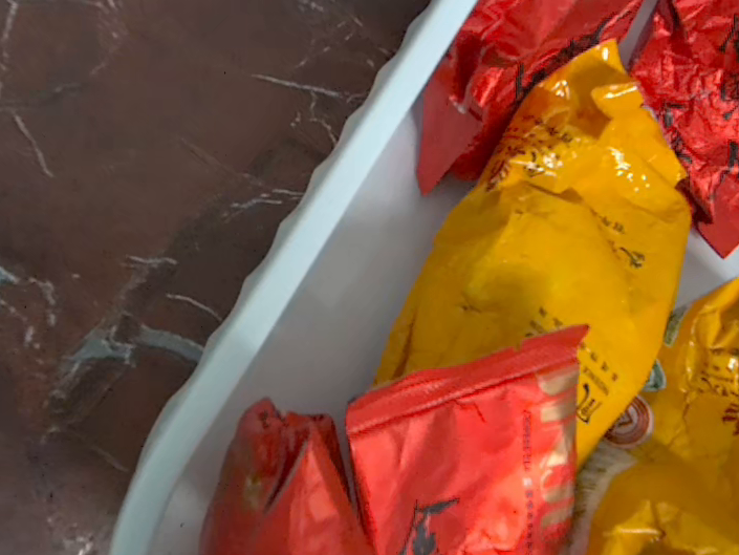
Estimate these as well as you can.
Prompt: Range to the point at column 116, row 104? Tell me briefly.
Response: Somewhere near 16.4 cm.

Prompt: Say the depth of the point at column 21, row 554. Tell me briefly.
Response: 15.4 cm, roughly.

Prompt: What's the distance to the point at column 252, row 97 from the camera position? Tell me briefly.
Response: About 17.8 cm.

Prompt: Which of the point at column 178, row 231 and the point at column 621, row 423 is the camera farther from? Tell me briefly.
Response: The point at column 621, row 423 is the more distant one.

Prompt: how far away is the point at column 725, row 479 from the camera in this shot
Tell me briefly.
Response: Roughly 18.5 cm from the viewpoint.

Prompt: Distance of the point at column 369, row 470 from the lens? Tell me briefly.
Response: I'd say 13.8 cm.

